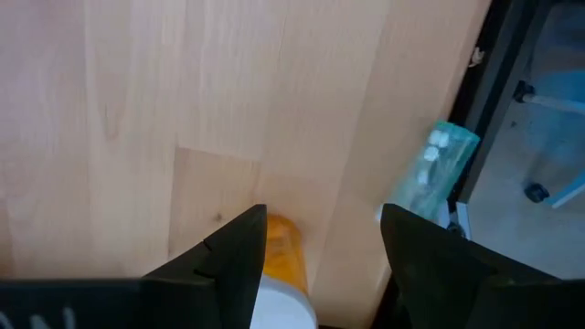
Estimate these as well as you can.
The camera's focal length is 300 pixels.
- Estimate the straight-line distance from the gripper tips to the white cap at <283, 310>. (in cm)
- Roughly 4.1 cm.
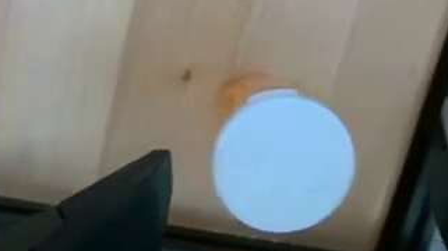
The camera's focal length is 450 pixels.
- Estimate the straight-line distance from the gripper tips to the white cap at <284, 147>. (in cm)
- Roughly 3.4 cm.
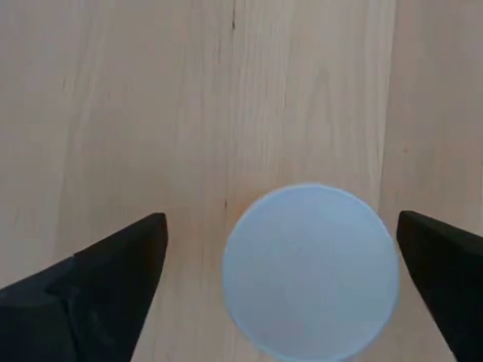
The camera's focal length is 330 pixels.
- Estimate the straight-line distance from the gripper tips to the white cap at <310, 259>. (in cm)
- Roughly 2.8 cm.
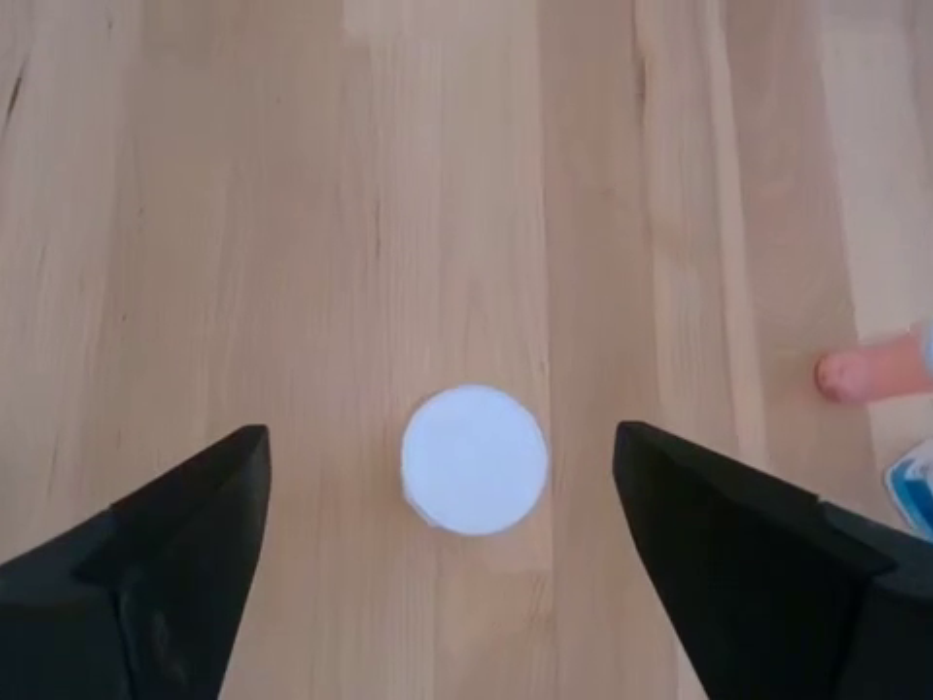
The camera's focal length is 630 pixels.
- Estimate the straight-line distance from the gripper tips to the white cap at <471, 448>. (in cm)
- Roughly 8.6 cm.
